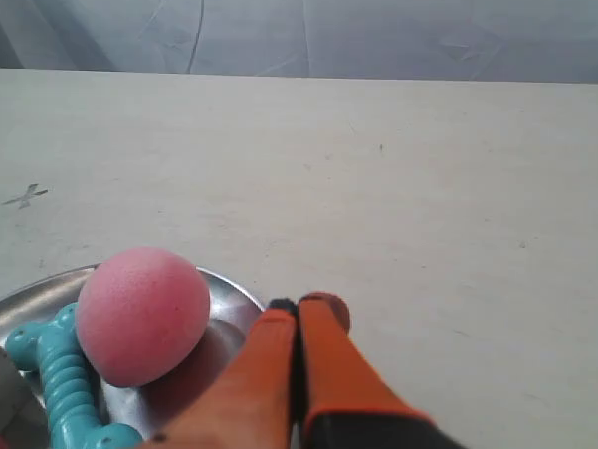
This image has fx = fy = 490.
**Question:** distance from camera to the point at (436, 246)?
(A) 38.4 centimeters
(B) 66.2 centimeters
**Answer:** (A) 38.4 centimeters

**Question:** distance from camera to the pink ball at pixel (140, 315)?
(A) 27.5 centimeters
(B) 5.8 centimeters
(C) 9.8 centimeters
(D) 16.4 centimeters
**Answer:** (A) 27.5 centimeters

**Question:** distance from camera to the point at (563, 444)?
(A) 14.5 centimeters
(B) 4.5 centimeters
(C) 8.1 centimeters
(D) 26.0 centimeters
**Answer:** (D) 26.0 centimeters

